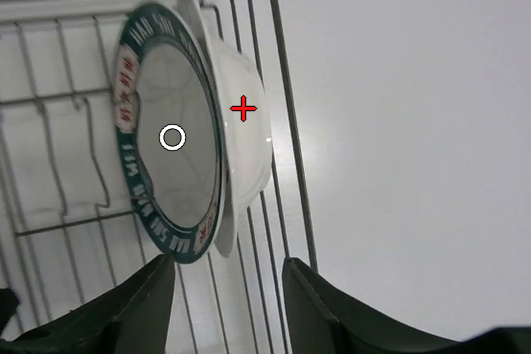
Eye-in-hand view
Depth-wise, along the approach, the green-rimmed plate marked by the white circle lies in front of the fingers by 14.3 centimeters.
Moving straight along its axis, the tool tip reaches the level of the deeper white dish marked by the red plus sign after 10.2 centimeters.
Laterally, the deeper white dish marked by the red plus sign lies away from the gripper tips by 1.1 centimeters to the right.
